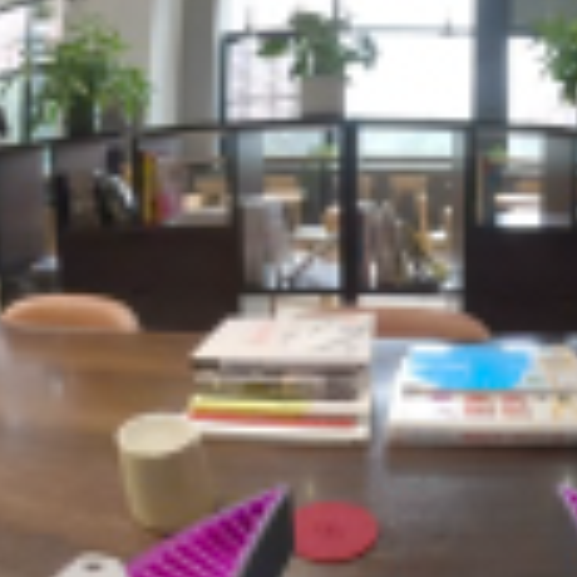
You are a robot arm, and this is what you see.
**Question:** distance from camera to the surface at (122, 354)? Tell me briefly.
**Answer:** Maybe 96.9 cm.

**Question:** Does the camera see the surface at (78, 435) from a shorter distance than the yellow-green cup? Write 1 for yes and 0 for no. Not visible? Then just say unknown.
**Answer:** 0

